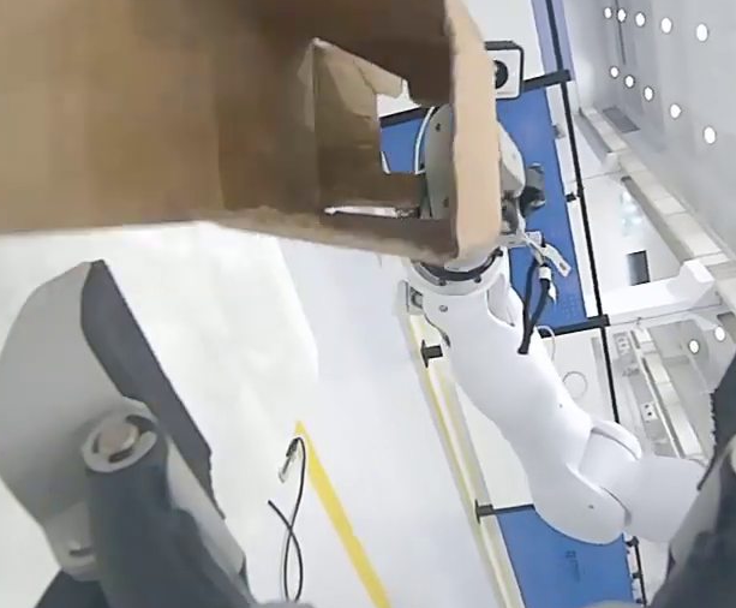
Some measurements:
less depth (pixel x=513, y=407 vs pixel x=664, y=85)	Pixel x=513, y=407
dist pixel x=199, y=303 to pixel x=689, y=323	7.27 m
pixel x=199, y=303 z distance from camera	0.50 m
point-to-point distance pixel x=664, y=85–pixel x=513, y=407	8.24 m
